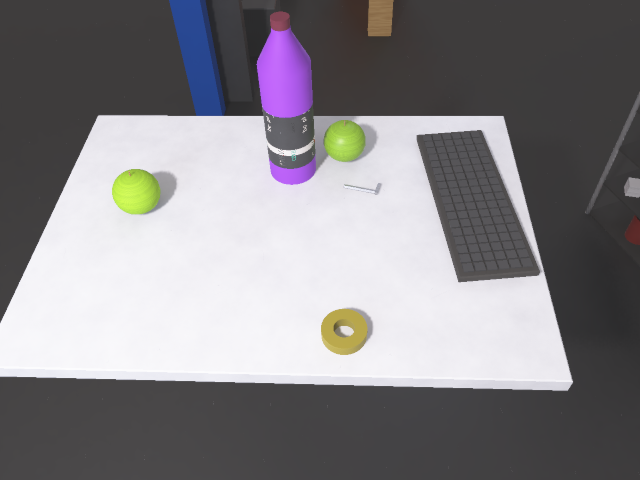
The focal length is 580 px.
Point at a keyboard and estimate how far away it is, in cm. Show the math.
Pixel: (475, 208)
Edge pixels: (439, 216), (508, 196)
Apparent span = √((508 - 439)² + (216 - 196)²) = 72 px
Actual span ≈ 13.3 cm
Distance from the camera = focal length × actual span / apparent span = 580 × 13.3 / 72 = 107.1 cm
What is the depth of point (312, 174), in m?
1.102
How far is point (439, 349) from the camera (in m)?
0.856
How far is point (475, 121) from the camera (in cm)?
119.9
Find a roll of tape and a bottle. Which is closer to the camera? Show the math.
Roll of tape: pixel (344, 342), depth ≈ 84.7 cm
Bottle: pixel (287, 104), depth ≈ 95.6 cm
Compare the depths: 84.7 < 95.6
Closer: roll of tape
